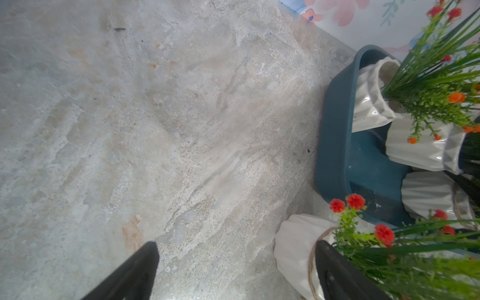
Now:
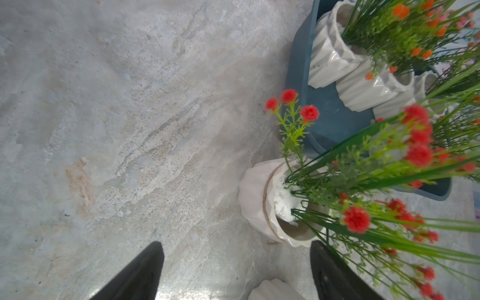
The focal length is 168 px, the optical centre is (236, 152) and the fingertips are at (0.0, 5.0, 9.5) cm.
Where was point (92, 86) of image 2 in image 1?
[146, 146]
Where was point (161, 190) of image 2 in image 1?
[204, 245]
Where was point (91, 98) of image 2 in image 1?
[145, 158]
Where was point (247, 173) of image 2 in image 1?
[282, 225]
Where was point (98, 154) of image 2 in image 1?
[150, 211]
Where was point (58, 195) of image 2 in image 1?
[115, 252]
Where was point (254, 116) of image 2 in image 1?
[289, 166]
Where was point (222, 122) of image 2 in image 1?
[260, 173]
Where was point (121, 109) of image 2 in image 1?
[171, 166]
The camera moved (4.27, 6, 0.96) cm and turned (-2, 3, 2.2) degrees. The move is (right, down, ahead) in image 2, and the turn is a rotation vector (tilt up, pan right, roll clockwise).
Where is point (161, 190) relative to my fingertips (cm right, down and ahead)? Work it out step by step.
Match in image 1: (204, 245)
Lens distortion: small, but non-square pixels can throw off triangulation
Depth ~ 20.2 cm
Right of the camera ~ -9.0 cm
Down from the camera ~ 4.3 cm
Offset = (right, down, depth) - fingertips = (-9.0, 4.3, 20.2) - (0.0, 5.0, 9.5) = (-9.0, -0.7, 10.7) cm
Between the fingers? no
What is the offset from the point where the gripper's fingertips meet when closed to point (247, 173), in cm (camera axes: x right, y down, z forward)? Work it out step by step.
Match in image 1: (282, 225)
Lens distortion: small
Corrected for the turn = (282, 225) rotated by (2, -3, -2.2) degrees = (275, 216)
Parallax in y = 216 - 173 = 43 px
Pixels from centre = 216 - 152 = 64 px
Depth = (focal length * move down - pixels from centre * move ahead) / parallax = (168 * 6 - 64 * 0.96) / 43 = (1008 - 61.44) / 43 = 946.56 / 43 = 22.0 cm
Right of the camera ~ 1.4 cm
Down from the camera ~ 2.6 cm
Offset = (right, down, depth) - fingertips = (1.4, 2.6, 22.0) - (0.0, 5.0, 9.5) = (1.4, -2.4, 12.5) cm
Between the fingers? no
